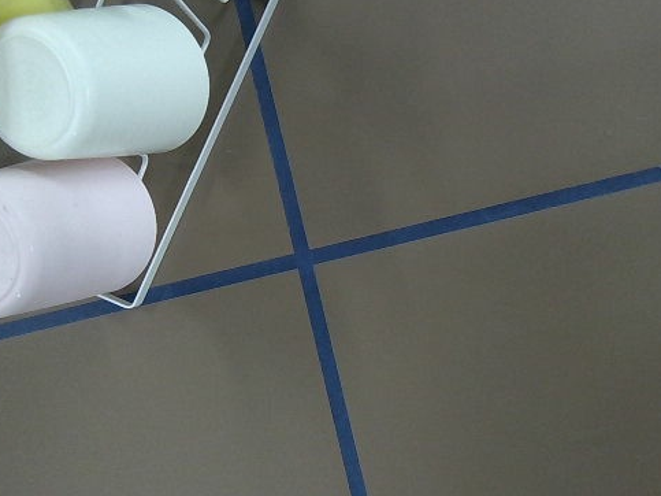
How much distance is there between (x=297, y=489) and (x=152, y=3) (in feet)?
1.076

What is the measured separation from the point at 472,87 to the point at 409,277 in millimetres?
128

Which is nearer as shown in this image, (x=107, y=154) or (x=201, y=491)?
(x=107, y=154)

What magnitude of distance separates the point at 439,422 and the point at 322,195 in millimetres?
163

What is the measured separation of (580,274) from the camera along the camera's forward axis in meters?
0.403

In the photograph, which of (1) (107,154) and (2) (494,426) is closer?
(1) (107,154)

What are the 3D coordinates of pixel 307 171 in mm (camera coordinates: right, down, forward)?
(-15, -49, 410)

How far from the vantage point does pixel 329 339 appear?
409 mm

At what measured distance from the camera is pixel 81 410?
0.413 meters

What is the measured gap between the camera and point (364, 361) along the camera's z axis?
16.05 inches

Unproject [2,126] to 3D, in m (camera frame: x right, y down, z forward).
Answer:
(-0.137, -0.051, 0.264)

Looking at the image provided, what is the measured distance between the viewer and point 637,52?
403 millimetres

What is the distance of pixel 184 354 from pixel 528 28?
30.4cm

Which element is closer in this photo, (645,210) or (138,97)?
(138,97)

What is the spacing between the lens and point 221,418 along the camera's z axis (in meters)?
0.410

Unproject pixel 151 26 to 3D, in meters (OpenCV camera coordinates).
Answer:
(-0.084, -0.104, 0.297)

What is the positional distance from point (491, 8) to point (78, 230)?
28.9cm

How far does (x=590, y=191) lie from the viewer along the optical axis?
0.403 metres

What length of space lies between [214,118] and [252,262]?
0.096 metres

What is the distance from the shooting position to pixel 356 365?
40.8 centimetres

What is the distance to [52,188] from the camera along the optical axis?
270 millimetres
